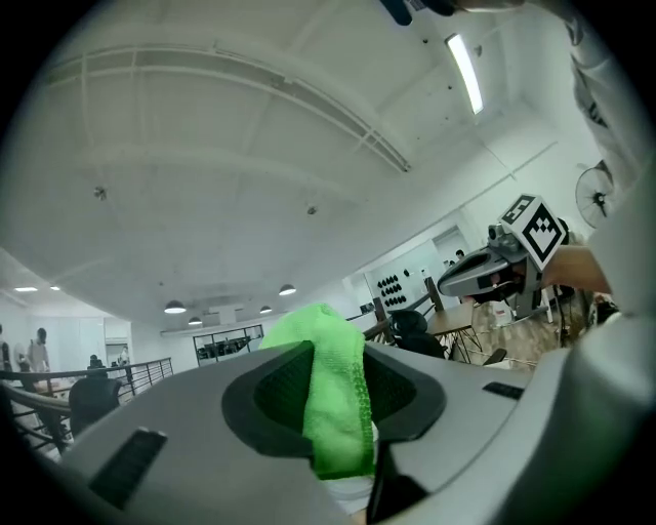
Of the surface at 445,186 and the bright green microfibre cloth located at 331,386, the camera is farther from the surface at 445,186.
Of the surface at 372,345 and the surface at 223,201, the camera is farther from the surface at 223,201.
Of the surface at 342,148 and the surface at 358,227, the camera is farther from the surface at 358,227.
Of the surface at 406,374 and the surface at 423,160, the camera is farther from the surface at 423,160.
